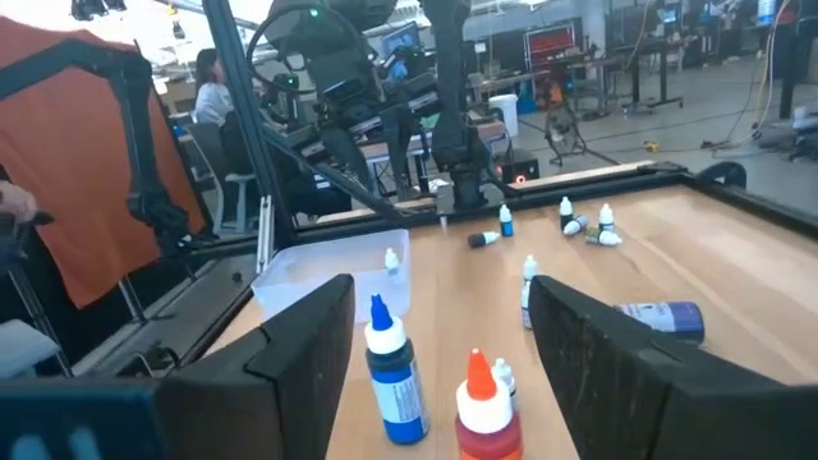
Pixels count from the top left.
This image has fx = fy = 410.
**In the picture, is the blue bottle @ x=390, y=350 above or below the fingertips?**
In the picture, the blue bottle @ x=390, y=350 is below the fingertips.

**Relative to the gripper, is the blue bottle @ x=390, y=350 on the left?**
yep

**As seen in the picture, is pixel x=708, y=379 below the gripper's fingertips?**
Yep.

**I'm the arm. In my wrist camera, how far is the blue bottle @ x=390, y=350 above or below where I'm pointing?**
About 4.8in down.

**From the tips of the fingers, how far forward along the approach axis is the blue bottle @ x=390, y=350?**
Roughly 5.4in ahead of the tips.

